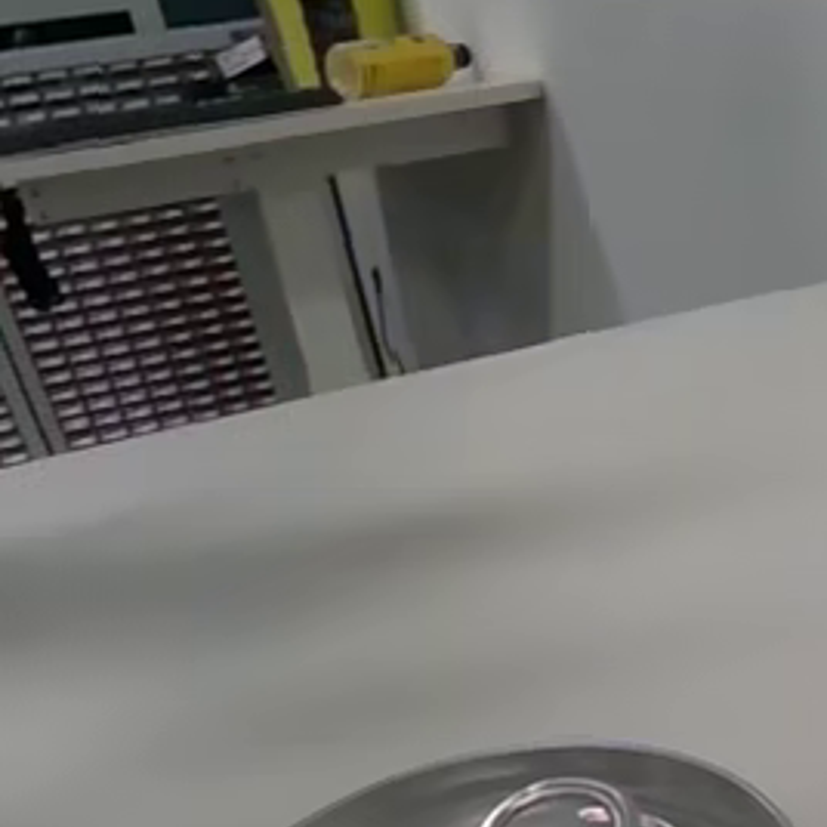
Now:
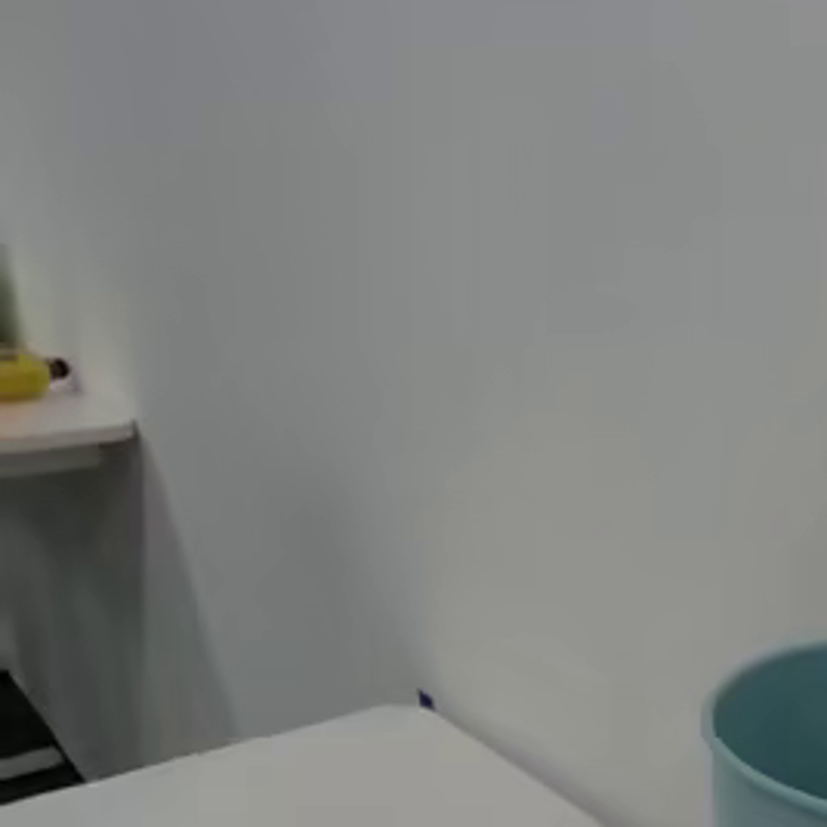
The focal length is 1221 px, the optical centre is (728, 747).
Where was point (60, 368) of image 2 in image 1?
[463, 55]
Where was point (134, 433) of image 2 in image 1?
[540, 93]
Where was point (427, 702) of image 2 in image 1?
out of view
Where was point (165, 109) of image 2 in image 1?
out of view
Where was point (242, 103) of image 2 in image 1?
out of view
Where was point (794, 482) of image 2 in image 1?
out of view
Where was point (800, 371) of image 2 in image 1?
out of view
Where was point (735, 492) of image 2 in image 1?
out of view
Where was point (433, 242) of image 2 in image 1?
out of view
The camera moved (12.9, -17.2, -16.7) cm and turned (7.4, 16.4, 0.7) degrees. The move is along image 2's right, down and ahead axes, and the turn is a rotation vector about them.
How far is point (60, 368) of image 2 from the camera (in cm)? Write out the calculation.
Same point in image 1: (463, 55)
Lens distortion: too large to triangulate
Estimated depth: about 169.1 cm
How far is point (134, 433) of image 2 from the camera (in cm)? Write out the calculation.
Same point in image 1: (540, 93)
Lens distortion: too large to triangulate
Estimated depth: about 150.7 cm
